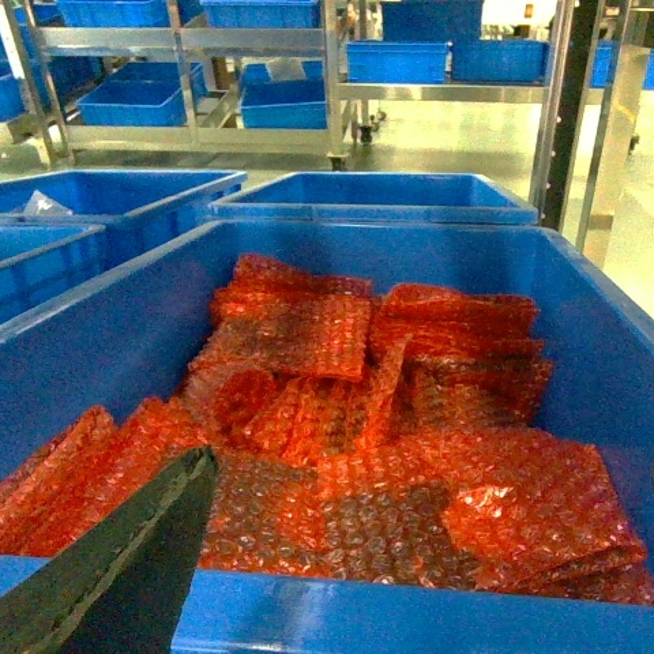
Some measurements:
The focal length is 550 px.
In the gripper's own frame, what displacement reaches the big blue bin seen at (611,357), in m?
right: 0.123 m, then down: 0.099 m, then forward: 0.196 m
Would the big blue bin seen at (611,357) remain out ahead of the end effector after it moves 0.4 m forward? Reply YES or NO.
NO
